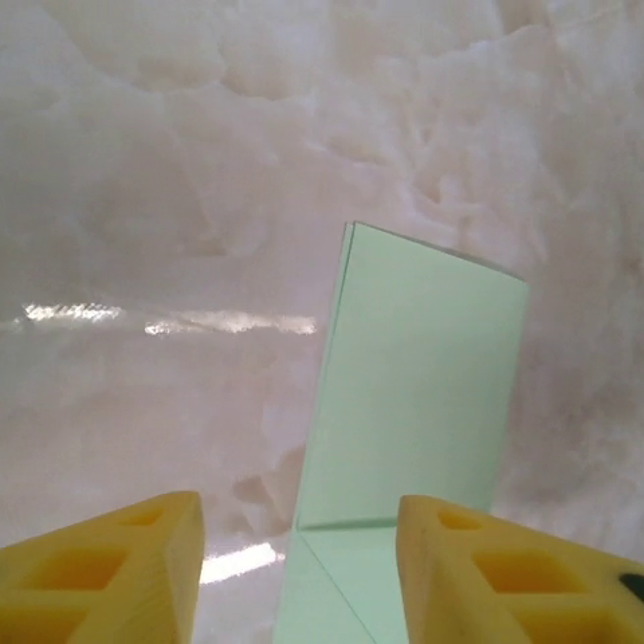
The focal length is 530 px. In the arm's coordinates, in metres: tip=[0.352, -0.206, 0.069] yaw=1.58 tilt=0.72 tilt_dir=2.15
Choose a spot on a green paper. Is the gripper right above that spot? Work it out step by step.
Green paper: at (423, 336)
Spot straight below the gripper: (174, 440)
Offset right in the image ≈ 0.091 m
Offset up in the image ≈ 0.023 m
Image right, in the arm's axes = (cos(yaw), sin(yaw)) = (cos(1.58), sin(1.58)) = (-0.009, 1.000)
Image up, in the arm's axes = (-sin(yaw), cos(yaw)) = (-1.000, -0.009)
Move = offset right × image right + offset up × image up = 0.091 × (-0.009, 1.000) + 0.023 × (-1.000, -0.009) = (-0.024, 0.091) m
Target = tip + move = (0.352, -0.206) + (-0.024, 0.091) = (0.328, -0.115) m
Distance to move = √((-0.024)² + 0.091²) = 0.094 m
Lined up (within 0.02 m)? 0.094 ≥ 0.02, so no
